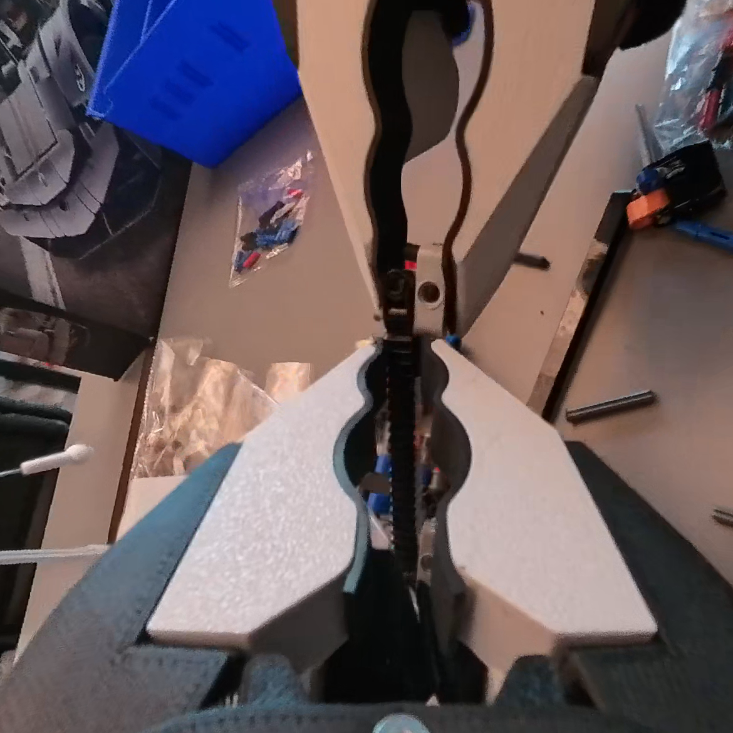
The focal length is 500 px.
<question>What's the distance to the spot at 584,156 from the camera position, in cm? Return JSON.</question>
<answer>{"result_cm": 21.9}</answer>
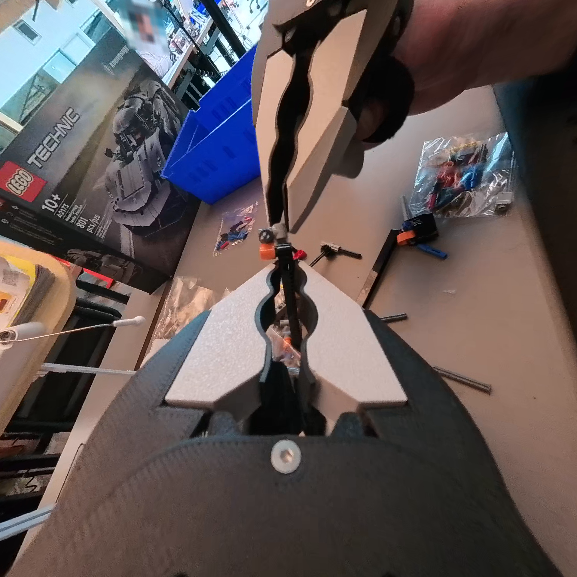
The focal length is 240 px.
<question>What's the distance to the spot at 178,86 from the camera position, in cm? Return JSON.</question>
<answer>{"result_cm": 216.2}</answer>
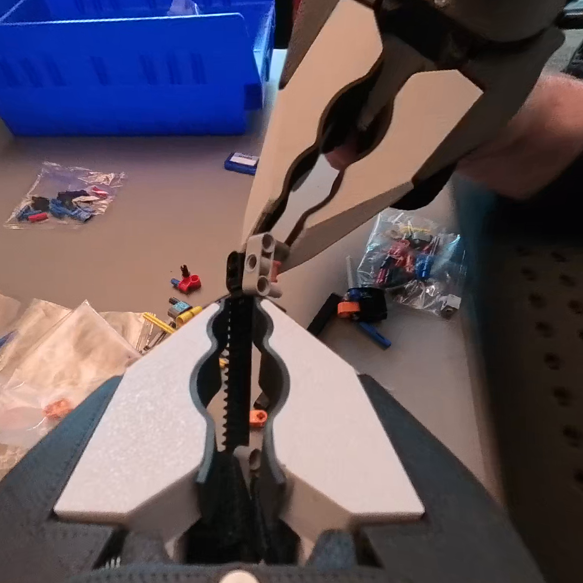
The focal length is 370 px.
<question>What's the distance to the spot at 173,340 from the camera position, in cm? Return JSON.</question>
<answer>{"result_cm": 10.3}</answer>
